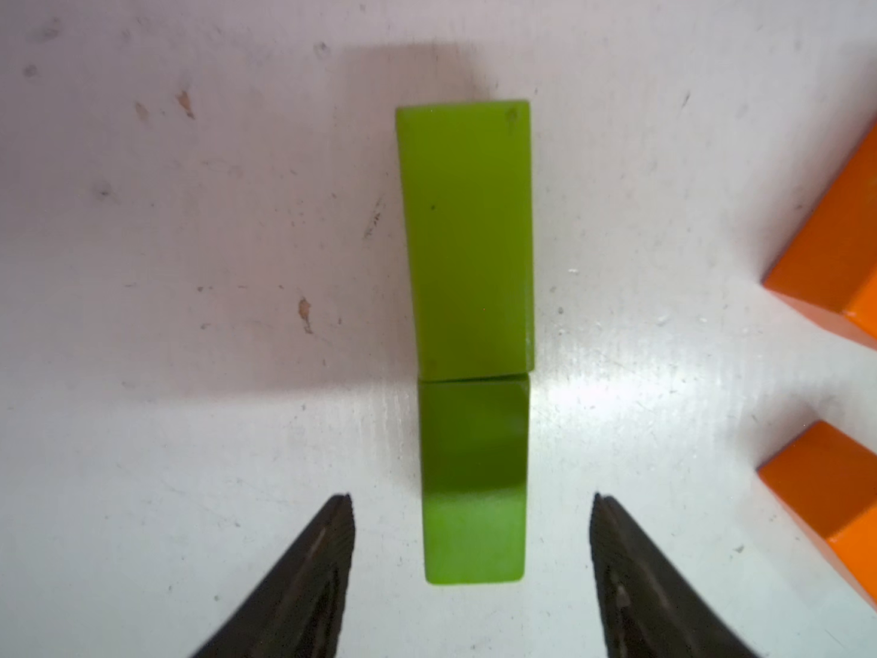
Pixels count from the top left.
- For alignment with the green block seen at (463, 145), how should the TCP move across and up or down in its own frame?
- 0.1 centimeters left, 7.5 centimeters up
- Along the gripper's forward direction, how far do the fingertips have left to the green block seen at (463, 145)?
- 3.0 centimeters
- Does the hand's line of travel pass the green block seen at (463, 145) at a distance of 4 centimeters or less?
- No
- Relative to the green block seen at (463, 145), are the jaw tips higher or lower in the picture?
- Lower
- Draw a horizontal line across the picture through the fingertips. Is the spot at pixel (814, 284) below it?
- No
